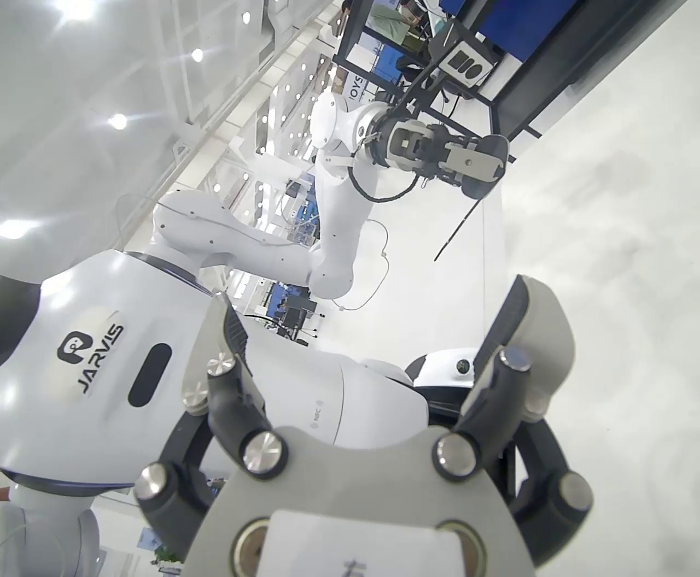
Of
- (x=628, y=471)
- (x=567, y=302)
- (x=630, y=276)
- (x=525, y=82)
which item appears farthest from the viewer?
(x=525, y=82)

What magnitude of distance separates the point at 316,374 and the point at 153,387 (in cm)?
21.7

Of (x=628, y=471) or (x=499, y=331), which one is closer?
(x=499, y=331)

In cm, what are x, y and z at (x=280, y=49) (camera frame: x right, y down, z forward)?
(-164.9, -455.6, 493.9)

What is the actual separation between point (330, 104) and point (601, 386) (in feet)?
1.42

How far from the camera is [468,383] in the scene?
75.9 cm

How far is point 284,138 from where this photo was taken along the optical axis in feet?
17.56

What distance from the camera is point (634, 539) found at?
0.17m

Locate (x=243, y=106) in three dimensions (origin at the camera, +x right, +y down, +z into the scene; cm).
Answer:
(-223.0, -320.9, 468.4)

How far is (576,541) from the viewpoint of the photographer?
0.20 metres

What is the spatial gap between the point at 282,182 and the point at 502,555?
561.1 cm

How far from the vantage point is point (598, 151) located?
319mm

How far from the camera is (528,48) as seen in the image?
1.07 metres

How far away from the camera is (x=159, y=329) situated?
300mm

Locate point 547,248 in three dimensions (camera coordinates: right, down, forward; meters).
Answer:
(0.243, -0.040, 0.344)

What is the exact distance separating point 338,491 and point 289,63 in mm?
6673

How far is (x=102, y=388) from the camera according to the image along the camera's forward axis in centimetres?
24.5

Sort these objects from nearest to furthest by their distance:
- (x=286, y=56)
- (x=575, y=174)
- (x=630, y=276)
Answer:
1. (x=630, y=276)
2. (x=575, y=174)
3. (x=286, y=56)

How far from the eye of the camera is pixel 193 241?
41.8 cm

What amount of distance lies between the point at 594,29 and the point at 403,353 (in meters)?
1.81

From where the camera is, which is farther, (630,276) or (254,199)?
(254,199)

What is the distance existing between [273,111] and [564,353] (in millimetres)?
6361

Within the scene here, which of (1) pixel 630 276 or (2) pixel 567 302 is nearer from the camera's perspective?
(1) pixel 630 276
